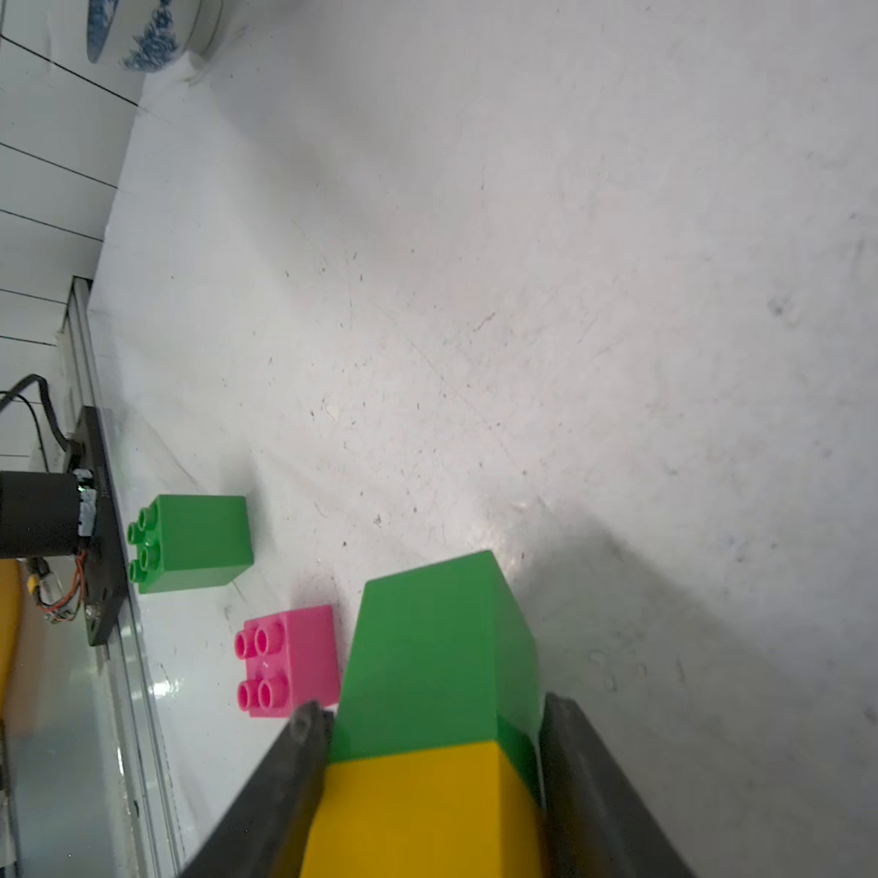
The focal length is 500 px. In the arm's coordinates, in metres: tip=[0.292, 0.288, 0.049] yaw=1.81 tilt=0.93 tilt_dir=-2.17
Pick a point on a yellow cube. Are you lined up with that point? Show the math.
Yellow cube: at (424, 818)
Spot straight below the gripper: (443, 730)
Gap right in the picture ≈ 0.013 m, ignoring height (the point only appears left of the landing spot because of the viewpoint)
Gap up in the picture ≈ -0.004 m
Picture right, in the arm's axes = (cos(yaw), sin(yaw)) = (cos(1.81), sin(1.81)) = (-0.237, 0.972)
Picture up, in the arm's axes = (-sin(yaw), cos(yaw)) = (-0.972, -0.237)
Move = gap right × picture right + gap up × picture up = 0.013 × (-0.237, 0.972) + (-0.004) × (-0.972, -0.237) = (0.001, 0.014) m
Target = tip + move = (0.292, 0.288) + (0.001, 0.014) = (0.293, 0.302) m
Distance to move = √(0.001² + 0.014²) = 0.014 m
Lined up (within 0.02 m)? 0.014 < 0.02, so yes
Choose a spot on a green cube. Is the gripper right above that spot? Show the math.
Green cube: at (438, 650)
Spot straight below the gripper: (443, 730)
Gap right in the picture ≈ 0.002 m
Gap up in the picture ≈ 0.014 m
Picture right, in the arm's axes = (cos(yaw), sin(yaw)) = (cos(1.81), sin(1.81)) = (-0.237, 0.972)
Picture up, in the arm's axes = (-sin(yaw), cos(yaw)) = (-0.972, -0.237)
Move = gap right × picture right + gap up × picture up = 0.002 × (-0.237, 0.972) + 0.014 × (-0.972, -0.237) = (-0.014, -0.001) m
Target = tip + move = (0.292, 0.288) + (-0.014, -0.001) = (0.278, 0.287) m
Distance to move = √((-0.014)² + (-0.001)²) = 0.014 m
Lined up (within 0.02 m)? 0.014 < 0.02, so yes
